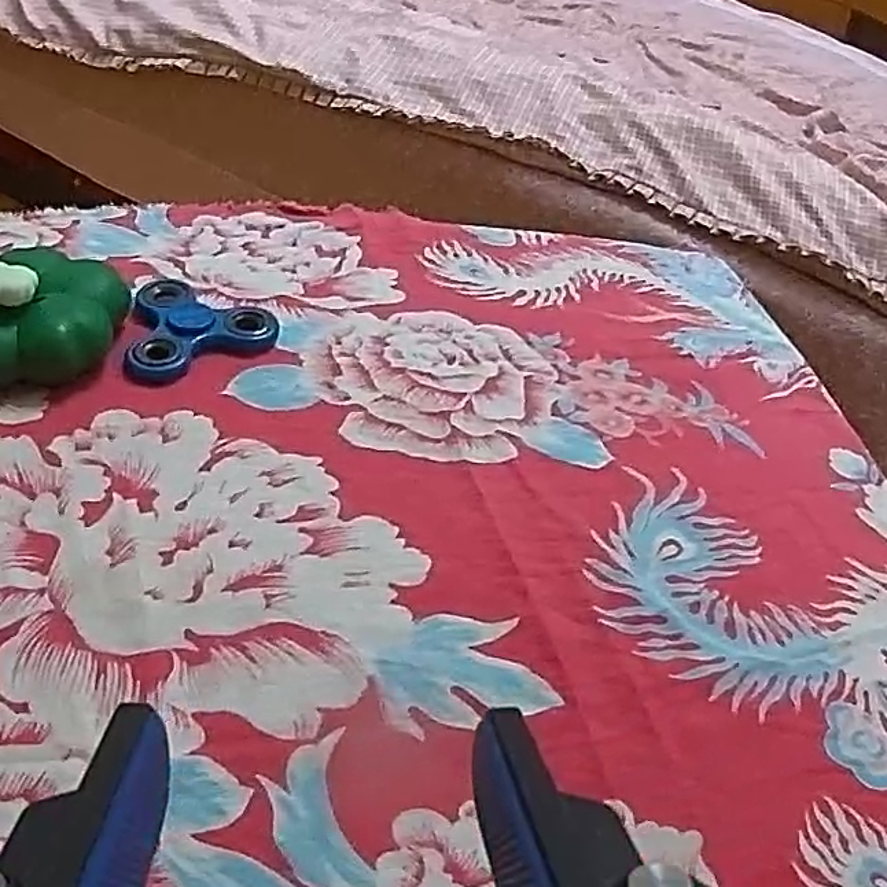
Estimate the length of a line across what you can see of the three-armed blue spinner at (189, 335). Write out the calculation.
True size ≈ 5.8 cm
Endpoints: (143, 328), (269, 348)
Size in pixels = sqrt((269 - 143)^2 + (348 - 328)^2) = 128 px
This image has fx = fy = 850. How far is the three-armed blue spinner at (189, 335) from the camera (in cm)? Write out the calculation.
Distance from the camera = focal length * true size / size in pixels = 850 * 5.8 / 128 = 38.5 cm
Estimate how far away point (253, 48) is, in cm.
100.9
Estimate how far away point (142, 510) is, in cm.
30.2
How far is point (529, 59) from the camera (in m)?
0.924
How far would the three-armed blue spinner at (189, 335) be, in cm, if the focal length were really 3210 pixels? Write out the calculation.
Distance from the camera = focal length * true size / size in pixels = 3210 * 5.8 / 128 = 145.5 cm
